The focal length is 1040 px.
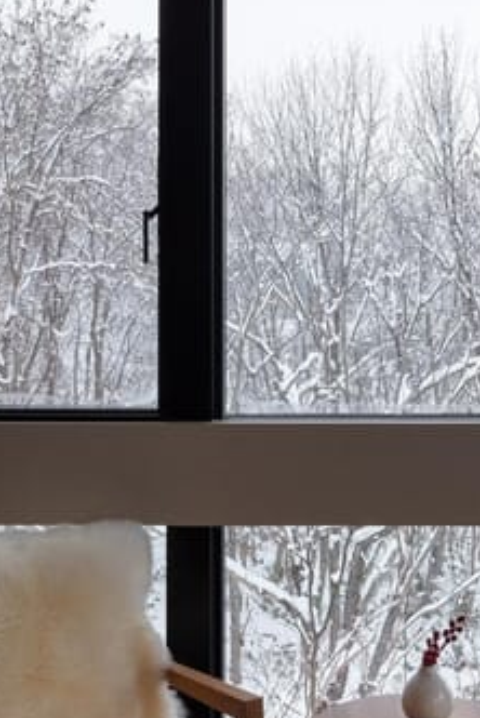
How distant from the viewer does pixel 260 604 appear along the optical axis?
278 cm

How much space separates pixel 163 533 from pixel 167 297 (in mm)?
625

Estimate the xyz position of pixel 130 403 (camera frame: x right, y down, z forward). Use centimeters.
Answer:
(-28, 12, 275)

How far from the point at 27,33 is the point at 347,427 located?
1319 millimetres

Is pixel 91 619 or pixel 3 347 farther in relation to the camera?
pixel 3 347

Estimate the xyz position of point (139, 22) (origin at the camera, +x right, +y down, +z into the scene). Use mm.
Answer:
(-261, -880, 2722)

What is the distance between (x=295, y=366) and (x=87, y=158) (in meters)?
0.77

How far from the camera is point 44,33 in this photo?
2739mm

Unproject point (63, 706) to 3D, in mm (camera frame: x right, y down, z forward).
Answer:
(-375, 745, 2286)

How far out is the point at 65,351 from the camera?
9.08ft

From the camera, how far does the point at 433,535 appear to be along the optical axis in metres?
2.73

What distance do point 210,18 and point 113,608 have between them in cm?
149

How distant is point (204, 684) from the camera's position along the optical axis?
2.27 meters

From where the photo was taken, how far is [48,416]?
9.01ft

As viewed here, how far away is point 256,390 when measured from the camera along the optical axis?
9.02 ft

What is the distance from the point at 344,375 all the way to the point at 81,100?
995 millimetres

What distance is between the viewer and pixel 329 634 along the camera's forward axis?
9.08 feet

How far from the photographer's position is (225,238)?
2.75 meters

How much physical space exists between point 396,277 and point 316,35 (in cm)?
68
